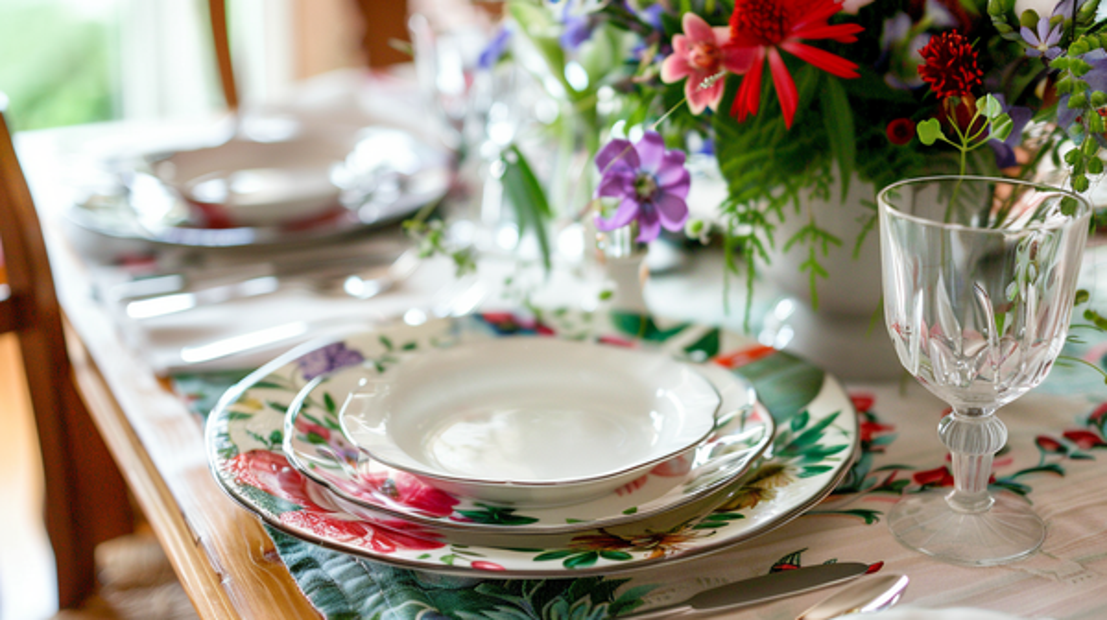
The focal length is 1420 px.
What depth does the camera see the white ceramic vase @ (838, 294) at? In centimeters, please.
72.4 centimeters
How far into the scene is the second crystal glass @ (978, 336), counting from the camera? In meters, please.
0.574 meters
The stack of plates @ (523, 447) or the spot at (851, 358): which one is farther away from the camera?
The spot at (851, 358)
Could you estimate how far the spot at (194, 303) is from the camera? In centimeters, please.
82.5 centimeters
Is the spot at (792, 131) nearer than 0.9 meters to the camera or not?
Yes
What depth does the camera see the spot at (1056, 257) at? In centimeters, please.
55.6 centimeters
